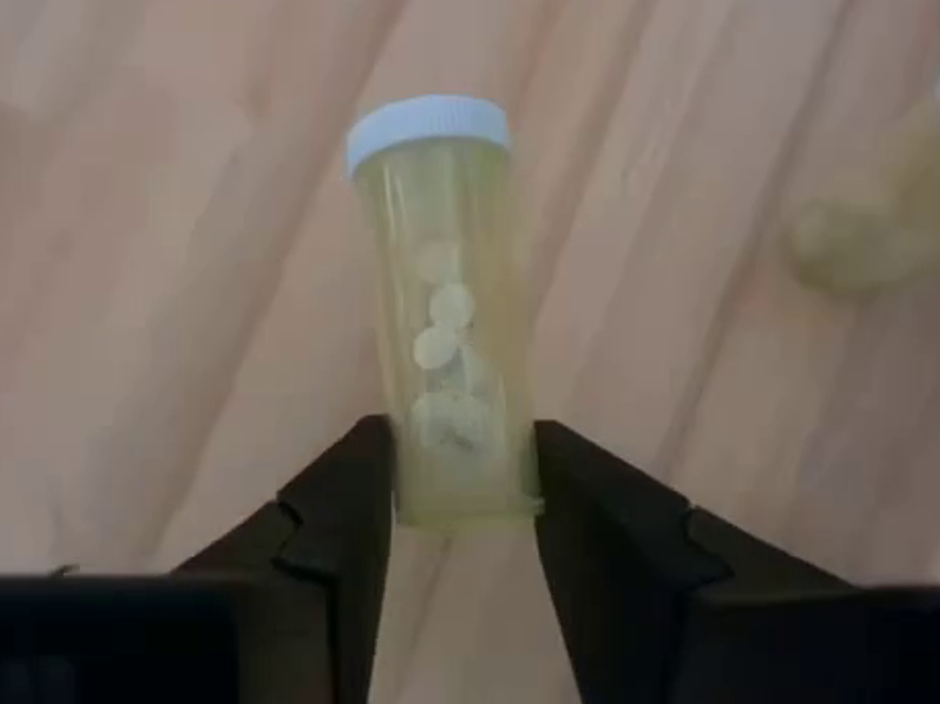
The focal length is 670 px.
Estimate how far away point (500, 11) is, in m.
0.149
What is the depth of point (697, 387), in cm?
13.0
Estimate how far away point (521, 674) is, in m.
0.124
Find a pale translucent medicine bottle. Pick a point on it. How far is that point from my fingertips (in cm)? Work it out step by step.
Where the fingertips would meet: pixel (473, 459), depth ~ 11.0 cm
Pale translucent medicine bottle: pixel (429, 142), depth ~ 9.4 cm
Forward = object depth - fingertip depth = 9.4 - 11.0 = -1.6 cm
Right of the fingertips ~ -0.8 cm
Down from the fingertips ~ -4.8 cm
Distance = sqrt(forward**2 + right**2 + down**2) = sqrt((-1.6)**2 + (-0.8)**2 + (-4.8)**2) = 5.1 cm
